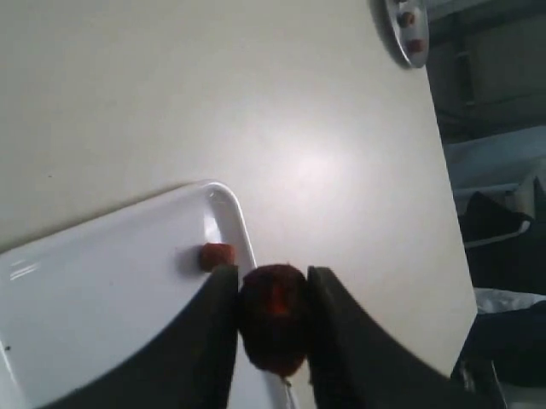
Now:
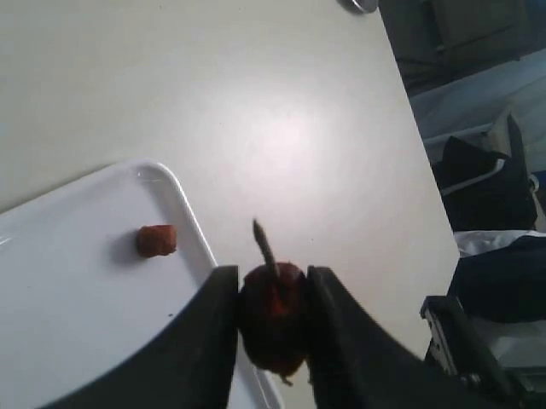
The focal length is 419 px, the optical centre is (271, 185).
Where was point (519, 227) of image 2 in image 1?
[540, 292]
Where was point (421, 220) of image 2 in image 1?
[445, 271]
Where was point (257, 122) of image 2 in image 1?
[308, 158]
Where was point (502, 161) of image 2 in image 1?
[528, 223]
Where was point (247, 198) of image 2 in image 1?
[293, 228]
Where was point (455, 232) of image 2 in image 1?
[474, 288]
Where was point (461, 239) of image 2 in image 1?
[478, 296]
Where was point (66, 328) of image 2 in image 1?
[135, 327]
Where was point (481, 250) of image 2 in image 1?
[498, 310]
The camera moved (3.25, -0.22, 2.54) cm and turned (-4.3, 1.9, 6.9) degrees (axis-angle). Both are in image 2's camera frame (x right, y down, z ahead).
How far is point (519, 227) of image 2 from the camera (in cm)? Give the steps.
Same point in image 1: (540, 292)
Lens distortion: small
Corrected for the turn = (540, 292) rotated by (4.3, -1.9, -6.9) degrees = (526, 226)
Parallax in x = 526 - 519 = 7 px, too small to triangulate
Depth by eye: about 136.4 cm
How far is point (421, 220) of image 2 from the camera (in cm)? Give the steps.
Same point in image 1: (445, 271)
Lens distortion: small
Corrected for the turn = (445, 271) rotated by (4.3, -1.9, -6.9) degrees = (434, 218)
Parallax in x = 434 - 421 = 13 px
Pixels from centre = 434 - 271 = 163 px
Depth = (focal length * move right - pixels from centre * move ahead) / parallax = (419 * 3.25 - 163 * 2.54) / 13 = (1361.75 - 414.02) / 13 = 947.73 / 13 = 72.9 cm
